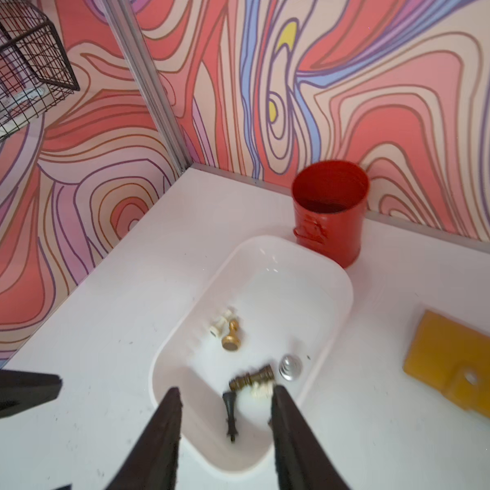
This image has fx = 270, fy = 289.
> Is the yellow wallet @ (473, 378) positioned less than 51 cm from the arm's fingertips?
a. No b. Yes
b. Yes
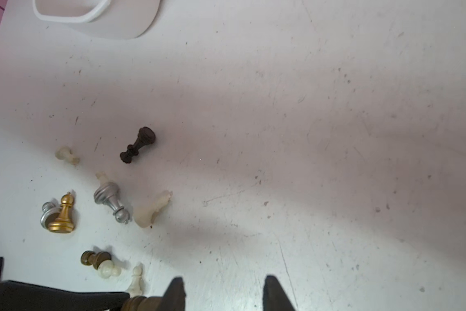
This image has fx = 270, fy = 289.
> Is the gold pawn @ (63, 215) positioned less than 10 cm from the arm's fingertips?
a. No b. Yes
a. No
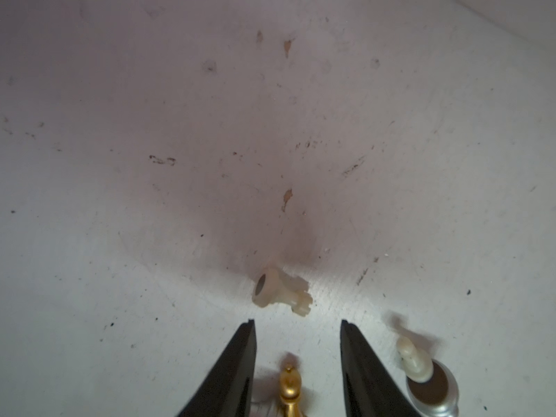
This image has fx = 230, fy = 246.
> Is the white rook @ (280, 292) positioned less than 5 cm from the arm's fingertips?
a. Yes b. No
a. Yes
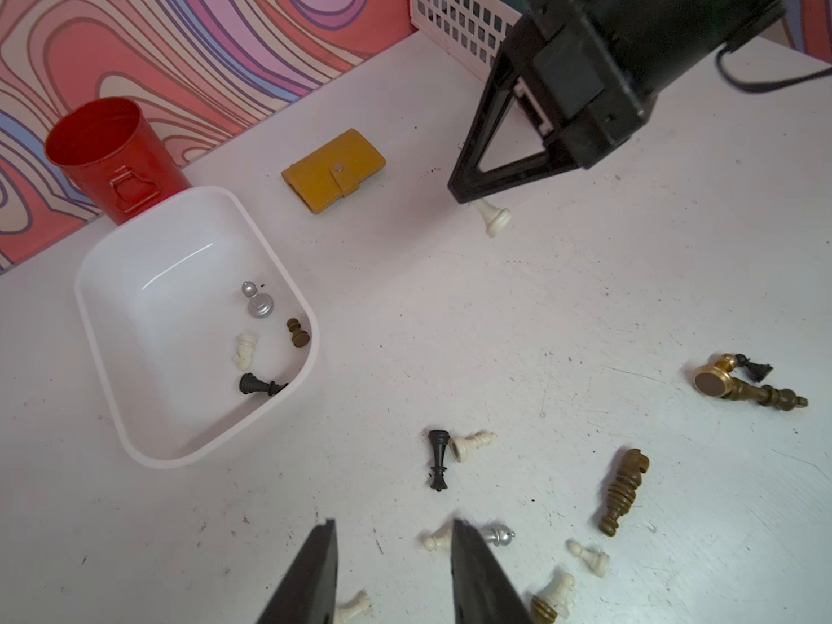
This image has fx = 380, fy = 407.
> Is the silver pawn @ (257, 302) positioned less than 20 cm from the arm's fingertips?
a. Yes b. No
b. No
